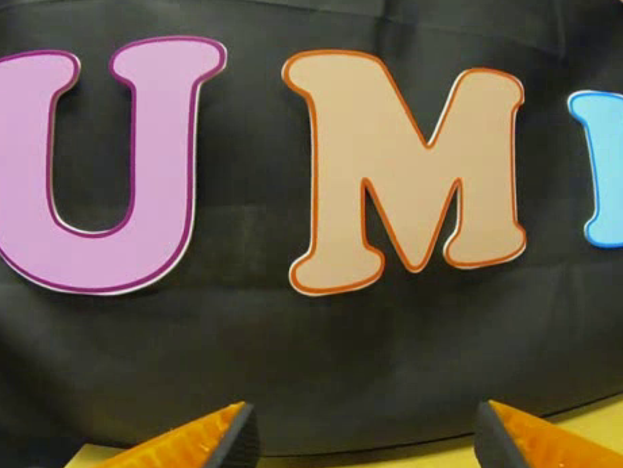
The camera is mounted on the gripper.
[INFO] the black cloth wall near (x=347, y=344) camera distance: 50 cm
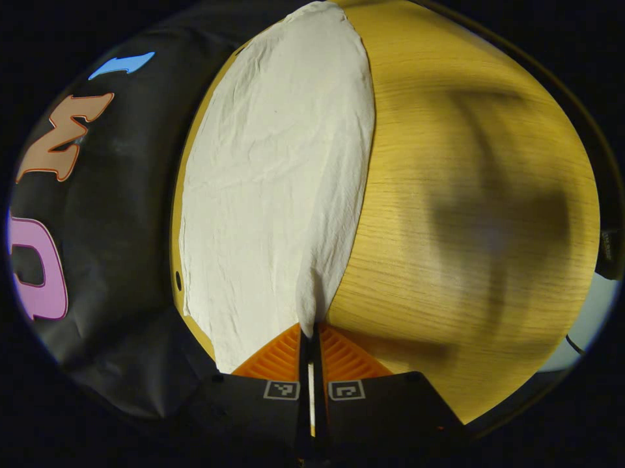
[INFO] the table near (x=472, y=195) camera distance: 7 cm
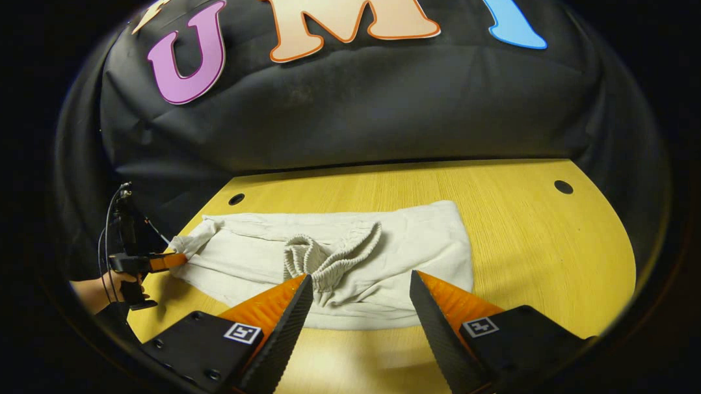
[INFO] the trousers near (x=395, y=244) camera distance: 29 cm
